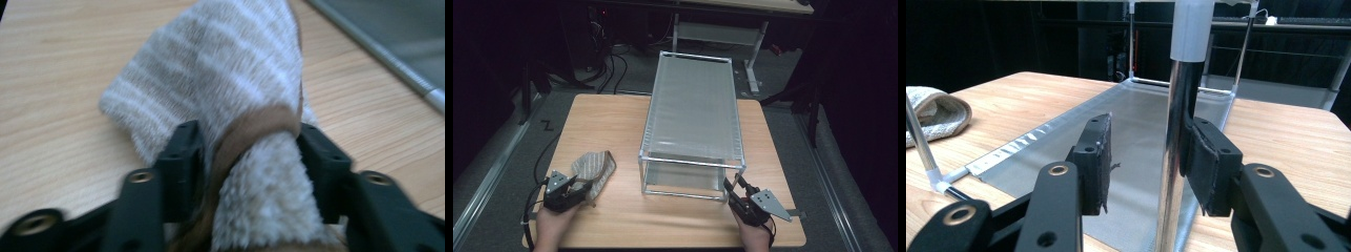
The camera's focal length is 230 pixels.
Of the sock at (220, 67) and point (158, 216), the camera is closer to point (158, 216).
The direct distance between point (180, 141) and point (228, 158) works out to 2 cm.
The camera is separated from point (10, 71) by 17 cm.
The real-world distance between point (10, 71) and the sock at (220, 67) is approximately 18 cm.
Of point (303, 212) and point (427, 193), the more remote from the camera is point (427, 193).
